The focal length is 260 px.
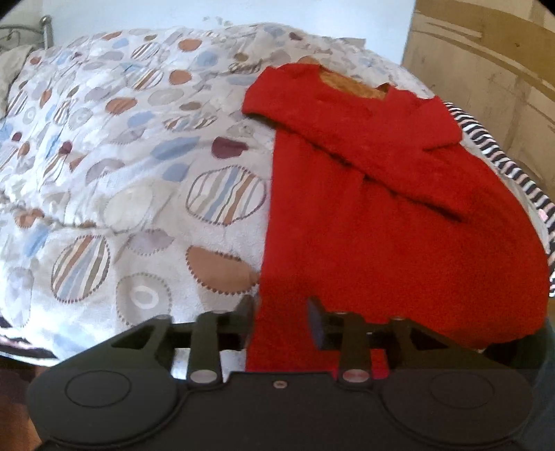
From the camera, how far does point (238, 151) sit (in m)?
0.303

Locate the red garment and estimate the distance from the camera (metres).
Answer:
(364, 215), 0.244 metres

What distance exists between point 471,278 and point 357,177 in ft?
0.538

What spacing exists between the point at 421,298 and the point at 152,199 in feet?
0.916

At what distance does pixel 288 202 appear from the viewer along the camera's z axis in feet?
0.813

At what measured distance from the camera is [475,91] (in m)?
0.763

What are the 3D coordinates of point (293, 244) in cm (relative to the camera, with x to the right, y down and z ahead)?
(1.1, 0.4, 22.1)

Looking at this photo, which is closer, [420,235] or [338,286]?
[338,286]

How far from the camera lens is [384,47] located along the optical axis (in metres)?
1.184

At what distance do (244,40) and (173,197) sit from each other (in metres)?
0.536

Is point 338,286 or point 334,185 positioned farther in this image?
point 334,185

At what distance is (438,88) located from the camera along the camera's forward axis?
100.2 centimetres

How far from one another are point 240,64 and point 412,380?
25.66 inches

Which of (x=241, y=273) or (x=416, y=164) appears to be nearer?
(x=241, y=273)

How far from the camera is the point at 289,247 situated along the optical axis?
0.219 m

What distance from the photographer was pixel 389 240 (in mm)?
226

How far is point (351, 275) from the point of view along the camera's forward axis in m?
0.207

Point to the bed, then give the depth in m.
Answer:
(104, 194), 0.253 m

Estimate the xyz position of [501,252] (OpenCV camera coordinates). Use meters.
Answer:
(0.247, 0.014, 0.212)
